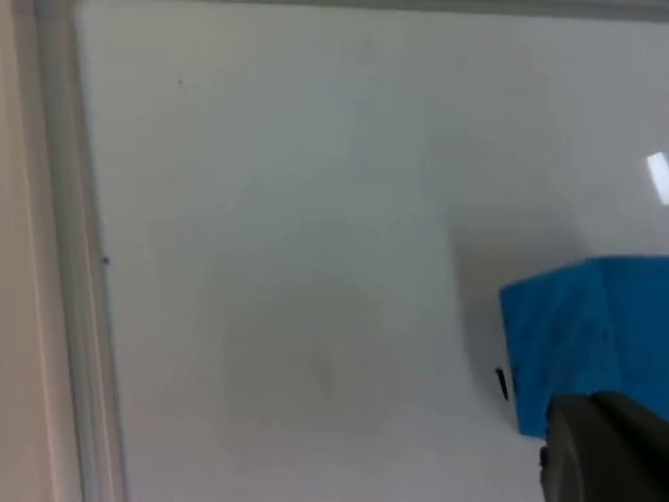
Q1. Find out if the blue cube at (591, 340) is farther than 390 mm from the camera
Yes or no?
A1. No.

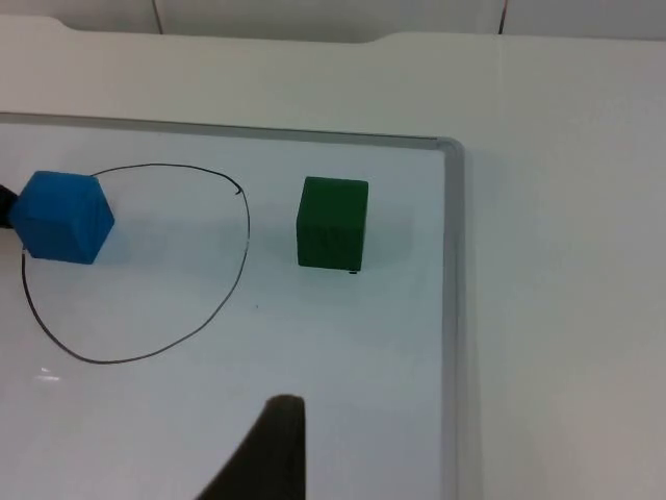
Q2. Find out if the blue cube at (66, 216) is farther than 250 mm from the camera
Yes or no?
A2. Yes.

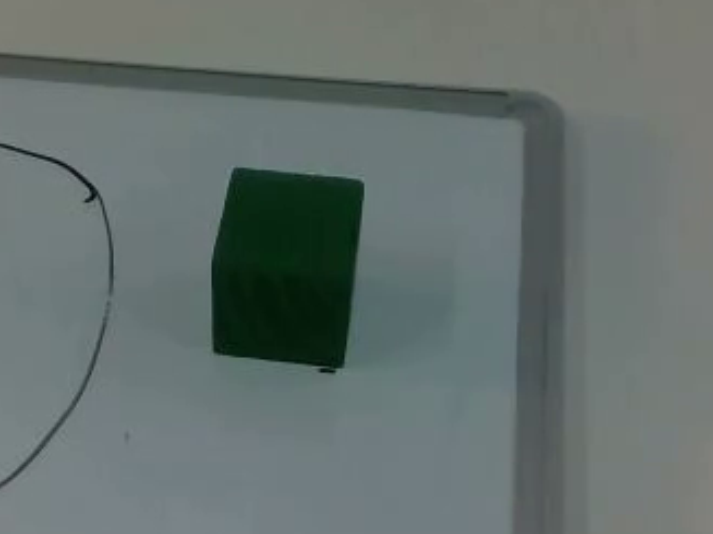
Q3. Find out if point (419, 123) is farther than 400 mm from the camera
Yes or no?
A3. Yes.

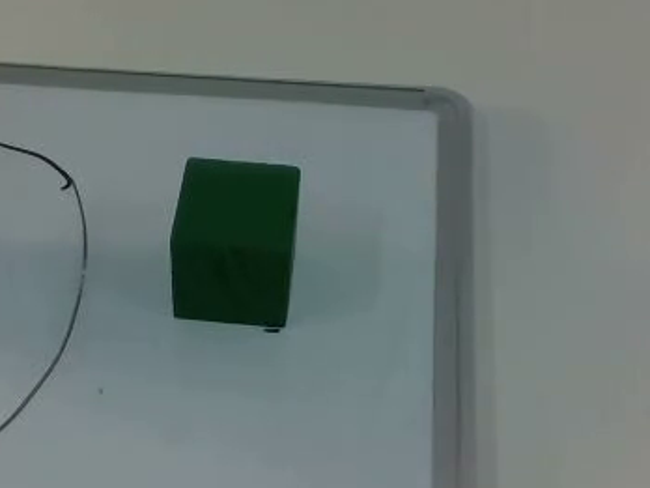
Q4. Find out if the green cube at (234, 238) is farther than 200 mm from the camera
Yes or no?
A4. Yes.

